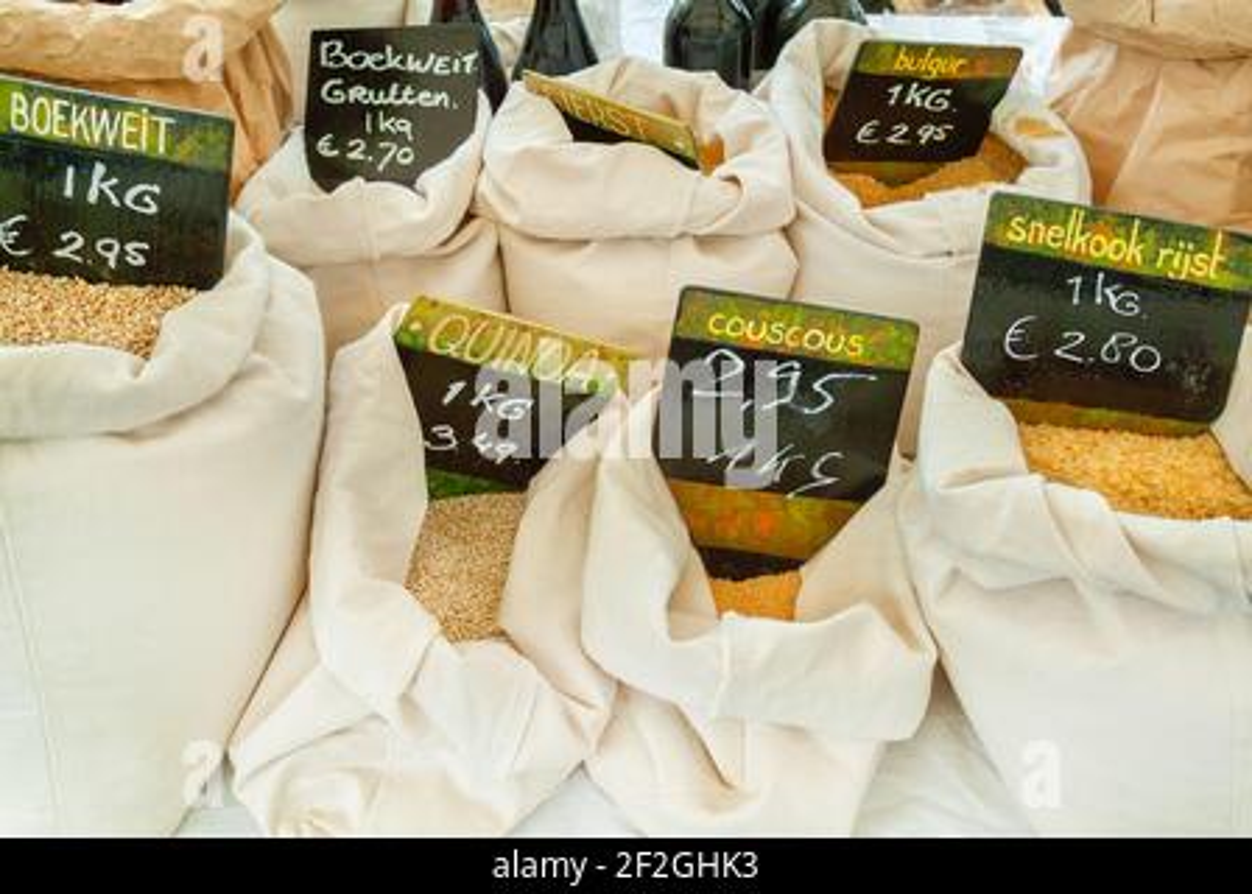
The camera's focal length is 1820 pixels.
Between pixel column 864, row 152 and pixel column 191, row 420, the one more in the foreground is pixel column 191, row 420.
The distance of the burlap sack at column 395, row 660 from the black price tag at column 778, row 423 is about thirty-two centimetres.
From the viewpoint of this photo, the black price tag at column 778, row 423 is one hundred thirty centimetres away.
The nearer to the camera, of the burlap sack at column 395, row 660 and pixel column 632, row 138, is the burlap sack at column 395, row 660.
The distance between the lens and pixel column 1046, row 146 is one hundred fifty-four centimetres.
